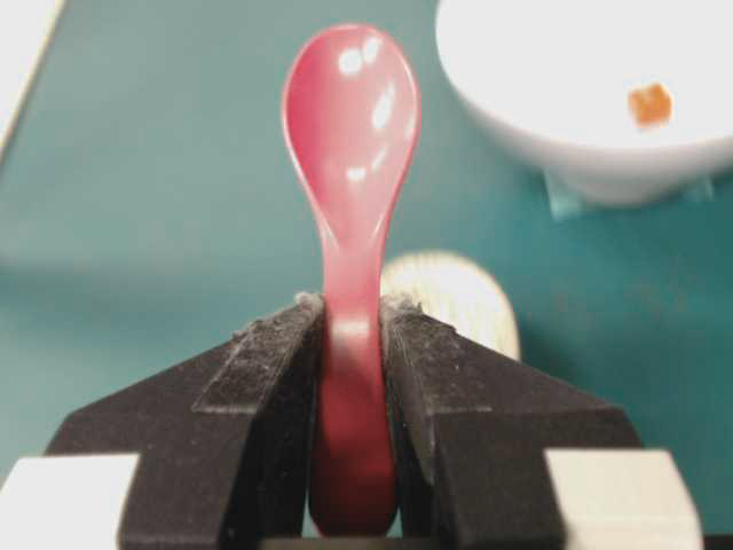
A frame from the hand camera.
Query: Which is further off, the surface at (245, 180) or the surface at (20, 30)?
Result: The surface at (20, 30).
Query: Is the gap between the camera and the surface at (348, 261) smaller than 10 cm? (yes/no)
Result: No.
Query: How much distance separates the camera from the surface at (346, 283), in cm?
Result: 16.5 cm.
Query: Can you tell how far the surface at (554, 246) is from the camera, in cm?
Result: 30.8 cm.
